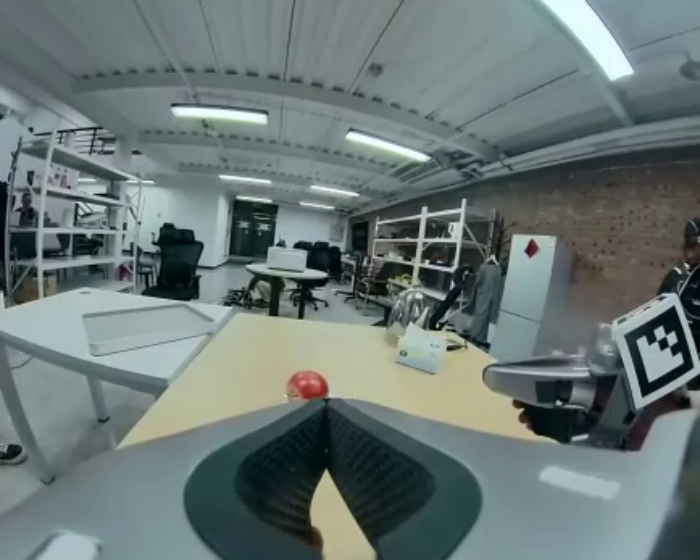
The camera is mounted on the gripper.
For the log: distance between the spot at (213, 126) and the spot at (265, 142)? In m, please.
Answer: 0.97 m
For the log: distance between the spot at (479, 218) and the apple near (305, 386)? In m, please.
Answer: 3.88 m
For the log: distance between the spot at (116, 194) and the spot at (131, 92)? In m, please.
Answer: 1.66 m
For the log: distance between the spot at (275, 233) and the spot at (342, 113)? In m, please.
Answer: 3.28 m
